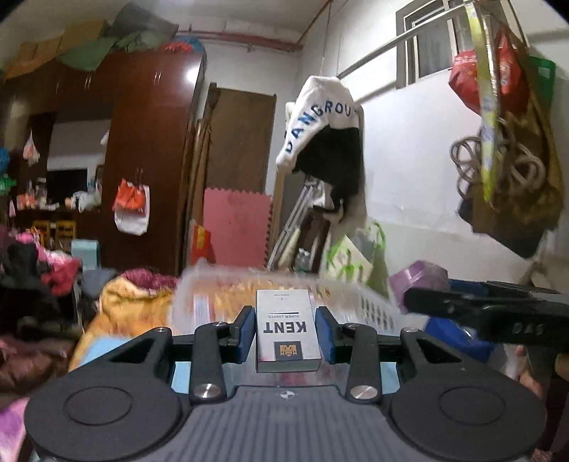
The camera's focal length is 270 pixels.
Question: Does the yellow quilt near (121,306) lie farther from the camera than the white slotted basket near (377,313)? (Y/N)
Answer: Y

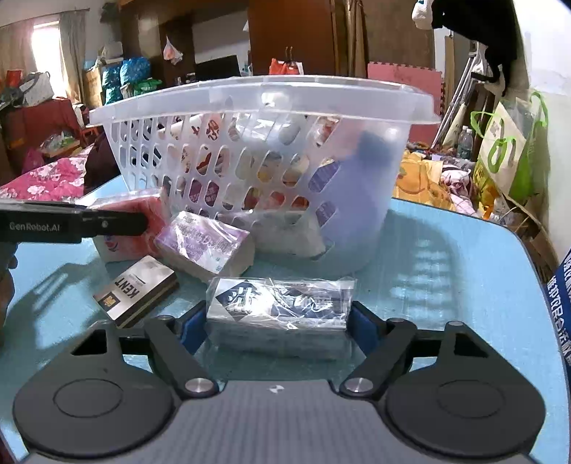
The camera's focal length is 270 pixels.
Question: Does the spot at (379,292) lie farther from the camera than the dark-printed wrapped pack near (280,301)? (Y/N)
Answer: Y

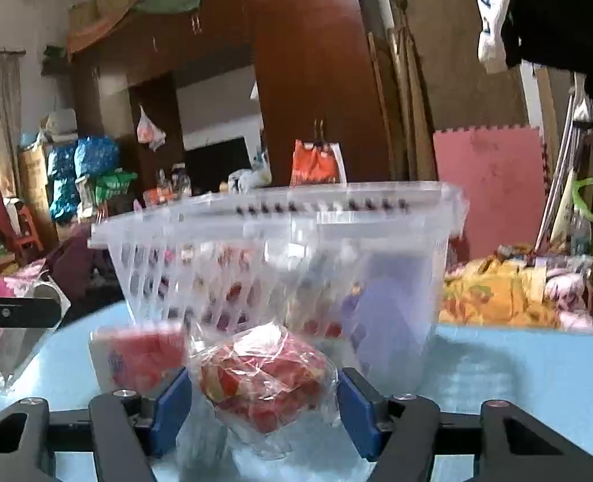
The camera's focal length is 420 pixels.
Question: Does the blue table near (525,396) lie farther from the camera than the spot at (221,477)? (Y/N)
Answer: Y

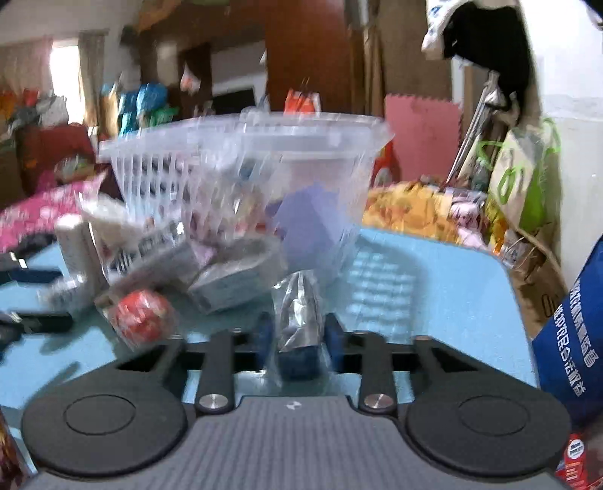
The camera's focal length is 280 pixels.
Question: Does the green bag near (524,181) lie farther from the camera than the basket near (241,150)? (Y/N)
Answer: Y

